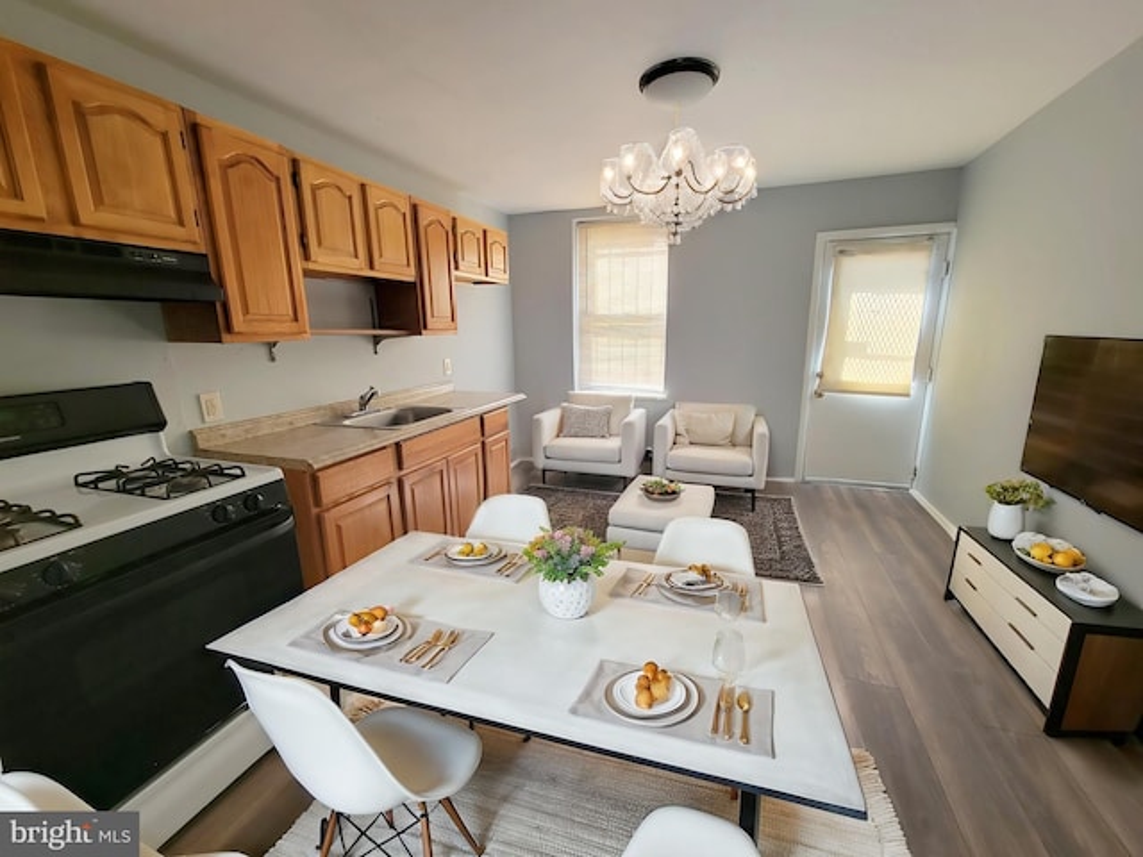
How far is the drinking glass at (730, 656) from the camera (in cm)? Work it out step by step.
Edge pixels: (730, 628), (727, 682)
Real size ≈ 11.0 cm
Apparent size = √((730 − 727)² + (682 − 628)²) = 54 px
Focal length ≈ 490 px
Distance from the camera = focal length × real size ÷ apparent size = 490 × 11.0 ÷ 54 = 99.8 cm
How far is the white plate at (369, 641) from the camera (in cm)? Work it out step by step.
Edge pixels: (323, 627), (408, 630)
Real size ≈ 20.4 cm
Apparent size = √((408 − 323)² + (630 − 627)²) = 85 px
Distance from the camera = focal length × real size ÷ apparent size = 490 × 20.4 ÷ 85 = 117.6 cm
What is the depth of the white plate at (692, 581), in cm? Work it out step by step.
Edge pixels: (663, 578), (722, 585)
Real size ≈ 17.2 cm
Apparent size = √((722 − 663)² + (585 − 578)²) = 59 px
Distance from the camera = focal length × real size ÷ apparent size = 490 × 17.2 ÷ 59 = 142.8 cm
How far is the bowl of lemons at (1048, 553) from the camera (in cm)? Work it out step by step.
Edge pixels: (1011, 543), (1085, 564)
Real size ≈ 32.0 cm
Apparent size = √((1085 − 1011)² + (564 − 543)²) = 77 px
Distance from the camera = focal length × real size ÷ apparent size = 490 × 32.0 ÷ 77 = 203.6 cm
